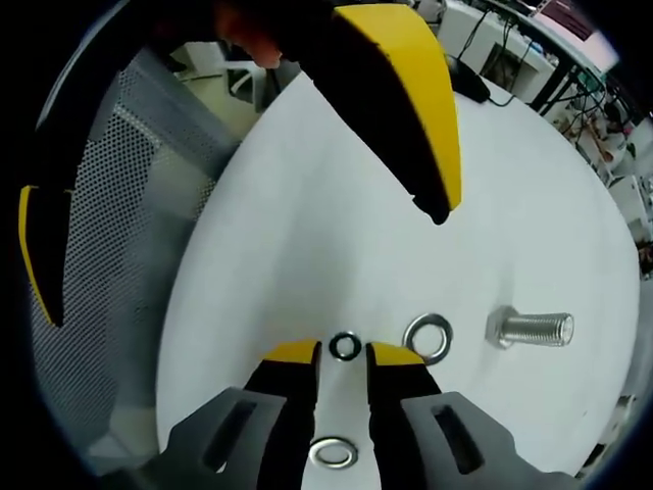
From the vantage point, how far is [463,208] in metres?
0.144

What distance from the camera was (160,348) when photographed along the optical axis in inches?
4.76

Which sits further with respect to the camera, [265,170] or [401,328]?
[265,170]

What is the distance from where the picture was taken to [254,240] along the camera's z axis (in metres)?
0.140

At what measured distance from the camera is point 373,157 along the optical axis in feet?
0.507

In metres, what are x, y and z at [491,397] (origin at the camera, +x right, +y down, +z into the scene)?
(0.125, 0.117, 0.107)

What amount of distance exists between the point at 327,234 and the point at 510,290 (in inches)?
5.93

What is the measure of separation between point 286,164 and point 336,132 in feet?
0.168

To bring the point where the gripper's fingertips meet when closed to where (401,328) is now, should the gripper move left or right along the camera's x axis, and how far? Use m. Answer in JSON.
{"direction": "right", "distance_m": 0.038}

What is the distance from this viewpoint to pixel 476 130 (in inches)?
6.55

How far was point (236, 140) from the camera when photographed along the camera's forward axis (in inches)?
6.34

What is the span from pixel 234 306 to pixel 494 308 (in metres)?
0.185

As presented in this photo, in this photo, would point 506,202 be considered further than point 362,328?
Yes

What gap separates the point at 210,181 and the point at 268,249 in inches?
3.60

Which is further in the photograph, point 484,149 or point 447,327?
point 484,149

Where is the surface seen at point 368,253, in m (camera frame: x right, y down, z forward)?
(0.022, 0.002, 0.136)

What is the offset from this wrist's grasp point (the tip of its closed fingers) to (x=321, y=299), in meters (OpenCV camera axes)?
(-0.012, -0.031, 0.005)

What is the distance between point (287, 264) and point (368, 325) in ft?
0.208

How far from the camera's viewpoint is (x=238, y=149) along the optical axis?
0.160 metres

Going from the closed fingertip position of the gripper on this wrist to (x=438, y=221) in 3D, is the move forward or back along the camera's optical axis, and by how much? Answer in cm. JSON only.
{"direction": "back", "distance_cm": 8.4}

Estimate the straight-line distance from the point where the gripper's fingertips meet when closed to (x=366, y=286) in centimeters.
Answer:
4.3

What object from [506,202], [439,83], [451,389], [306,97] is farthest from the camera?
[306,97]

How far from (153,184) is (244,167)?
8.4 centimetres

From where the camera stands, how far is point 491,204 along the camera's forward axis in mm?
145

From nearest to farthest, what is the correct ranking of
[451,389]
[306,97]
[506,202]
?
[451,389] < [506,202] < [306,97]

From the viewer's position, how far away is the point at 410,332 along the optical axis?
12.3 cm

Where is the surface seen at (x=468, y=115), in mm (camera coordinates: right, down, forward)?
(149, -149, 172)
